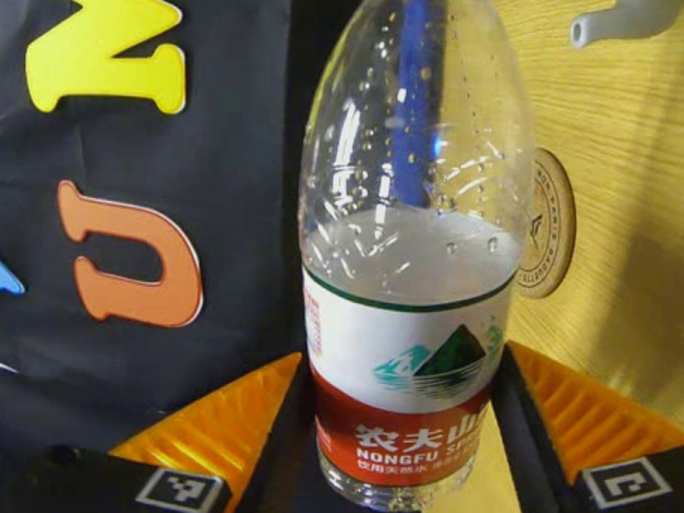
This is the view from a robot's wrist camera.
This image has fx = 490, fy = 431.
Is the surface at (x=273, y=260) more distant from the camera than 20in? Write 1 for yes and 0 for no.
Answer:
1
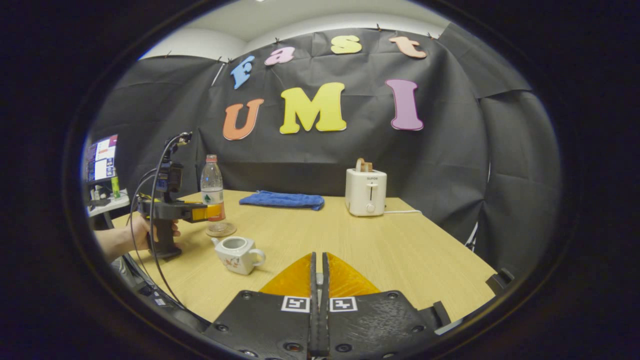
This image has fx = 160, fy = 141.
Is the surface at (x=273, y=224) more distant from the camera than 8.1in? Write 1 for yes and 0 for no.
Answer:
1
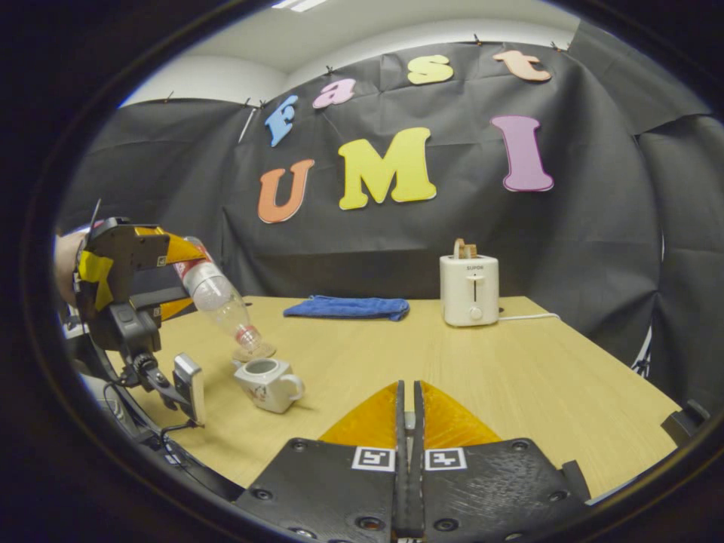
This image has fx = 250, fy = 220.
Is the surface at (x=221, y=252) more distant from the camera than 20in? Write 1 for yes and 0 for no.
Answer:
1
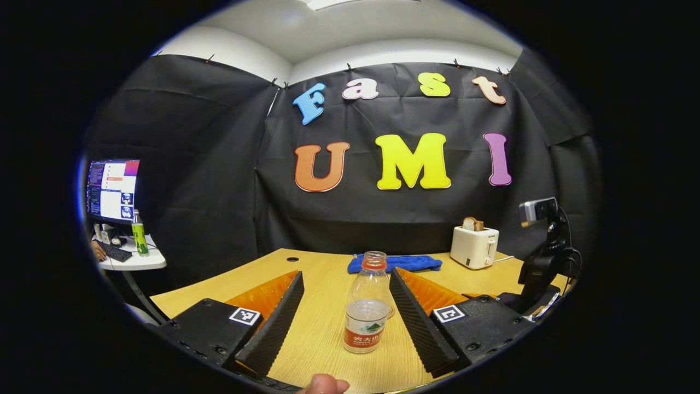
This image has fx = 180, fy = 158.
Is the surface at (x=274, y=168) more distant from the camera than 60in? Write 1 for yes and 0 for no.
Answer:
0
